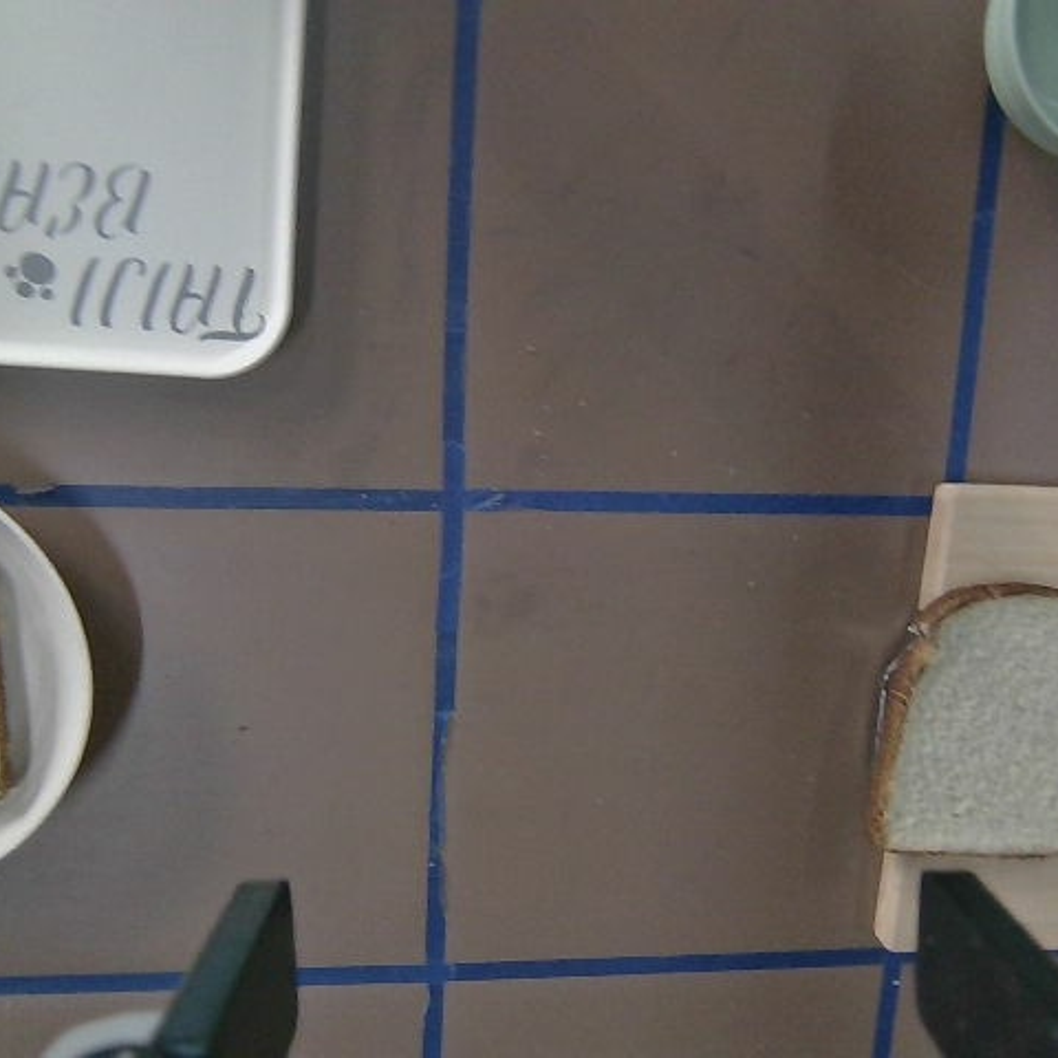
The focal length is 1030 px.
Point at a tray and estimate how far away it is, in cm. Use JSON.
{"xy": [56, 186], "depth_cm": 42.1}
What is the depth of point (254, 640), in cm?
46.5
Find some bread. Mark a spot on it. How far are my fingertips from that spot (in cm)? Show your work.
Where the fingertips would meet: at (597, 898), depth ≈ 16.0 cm
Bread: at (995, 693), depth ≈ 48.3 cm
Ahead = object depth - fingertip depth = 48.3 - 16.0 = 32.3 cm
Right of the fingertips ≈ 21.1 cm
Down from the fingertips ≈ 2.0 cm
Total distance = sqrt(ahead^2 + right^2 + down^2) = sqrt(32.3^2 + 21.1^2 + 2.0^2) = 38.6 cm
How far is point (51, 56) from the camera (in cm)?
41.2
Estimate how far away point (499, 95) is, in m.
0.432
